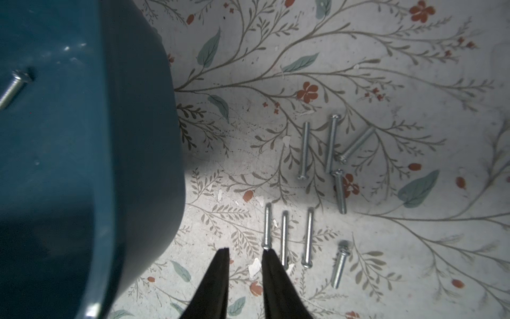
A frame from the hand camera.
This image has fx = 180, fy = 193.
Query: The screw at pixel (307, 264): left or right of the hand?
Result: right
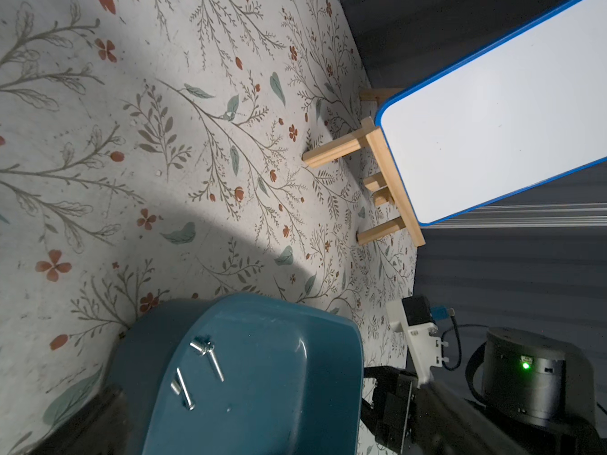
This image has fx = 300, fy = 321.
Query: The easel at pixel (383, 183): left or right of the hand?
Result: right
